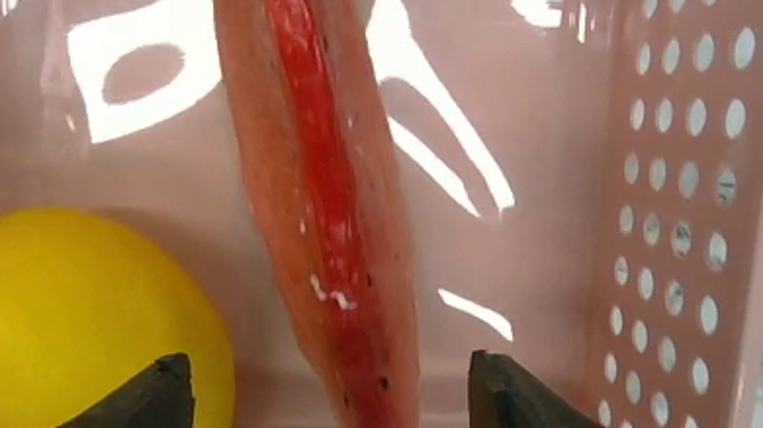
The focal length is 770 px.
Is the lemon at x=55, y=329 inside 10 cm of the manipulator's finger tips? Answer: Yes
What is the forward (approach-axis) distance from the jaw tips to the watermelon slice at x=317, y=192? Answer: About 47 mm
